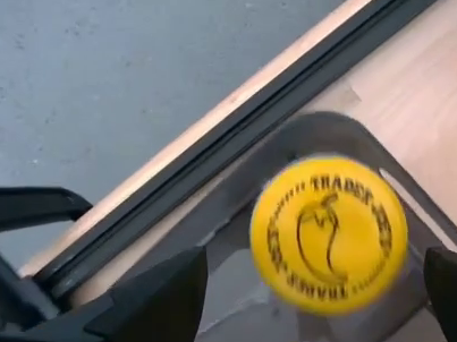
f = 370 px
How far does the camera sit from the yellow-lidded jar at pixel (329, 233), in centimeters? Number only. 10.8
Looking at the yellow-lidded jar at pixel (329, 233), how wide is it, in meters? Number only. 0.047
